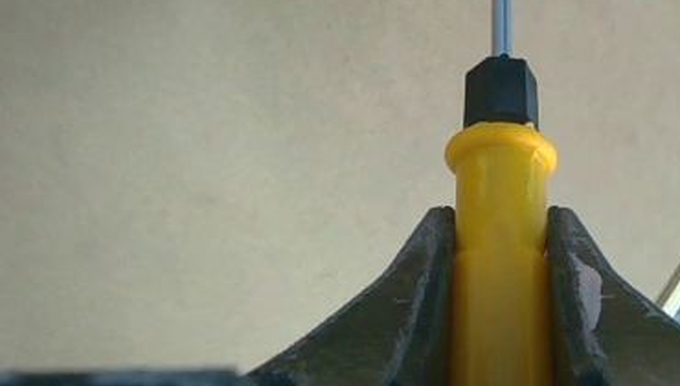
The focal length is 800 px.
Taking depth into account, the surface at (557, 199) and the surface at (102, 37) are 18.2 centimeters apart.
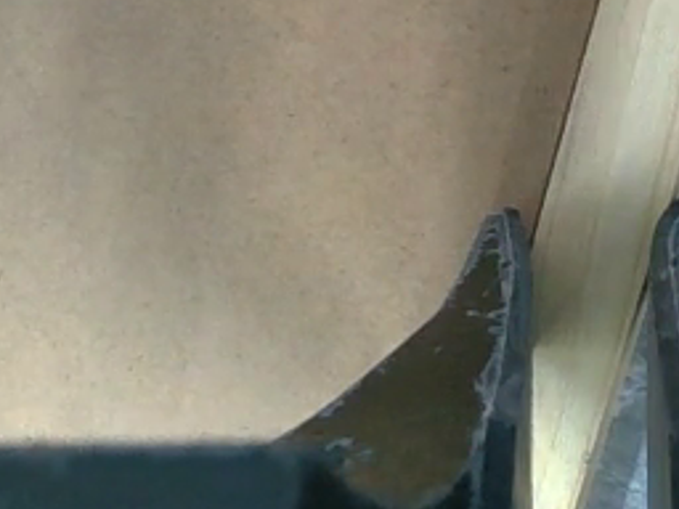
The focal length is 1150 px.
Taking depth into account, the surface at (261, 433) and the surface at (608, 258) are 6.3 centimeters apart.
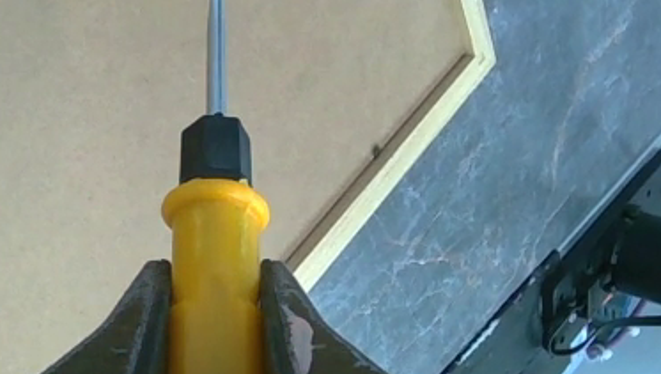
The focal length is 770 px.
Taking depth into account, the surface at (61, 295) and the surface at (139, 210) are 3.9 centimeters apart.
